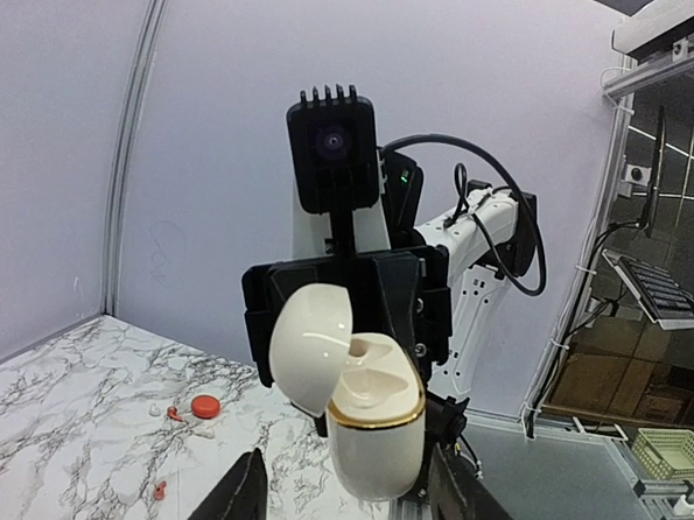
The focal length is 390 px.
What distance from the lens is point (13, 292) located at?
557mm

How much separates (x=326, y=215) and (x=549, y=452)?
747 mm

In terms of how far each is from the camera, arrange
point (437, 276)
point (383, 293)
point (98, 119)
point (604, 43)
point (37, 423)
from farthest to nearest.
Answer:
point (98, 119), point (604, 43), point (37, 423), point (437, 276), point (383, 293)

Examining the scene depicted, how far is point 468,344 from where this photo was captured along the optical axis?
51.5 centimetres

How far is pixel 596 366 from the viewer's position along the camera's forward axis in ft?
7.719

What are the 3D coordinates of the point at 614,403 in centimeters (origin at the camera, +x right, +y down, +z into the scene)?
(202.3, 108.0, 237.0)

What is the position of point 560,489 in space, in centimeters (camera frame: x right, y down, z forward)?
(37.9, 40.3, 54.5)

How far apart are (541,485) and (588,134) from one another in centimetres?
65.7

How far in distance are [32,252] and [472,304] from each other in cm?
78.7

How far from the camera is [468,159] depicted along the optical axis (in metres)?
0.694

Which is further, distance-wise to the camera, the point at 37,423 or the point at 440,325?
the point at 37,423

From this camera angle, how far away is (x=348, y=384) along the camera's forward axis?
9.5 centimetres

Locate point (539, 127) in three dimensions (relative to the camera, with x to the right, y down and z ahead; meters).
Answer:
(0.365, -0.252, 0.659)

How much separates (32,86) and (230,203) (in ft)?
1.534

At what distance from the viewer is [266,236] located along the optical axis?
785 millimetres

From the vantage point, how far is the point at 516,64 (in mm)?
643

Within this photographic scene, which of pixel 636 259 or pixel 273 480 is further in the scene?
pixel 636 259

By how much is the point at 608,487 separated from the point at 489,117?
2.444 feet

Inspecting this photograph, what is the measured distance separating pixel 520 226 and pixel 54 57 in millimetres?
823

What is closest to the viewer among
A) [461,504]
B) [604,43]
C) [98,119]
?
[461,504]

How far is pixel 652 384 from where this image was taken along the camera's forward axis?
2.303 m

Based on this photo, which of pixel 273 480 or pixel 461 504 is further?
pixel 273 480

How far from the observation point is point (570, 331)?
697 mm
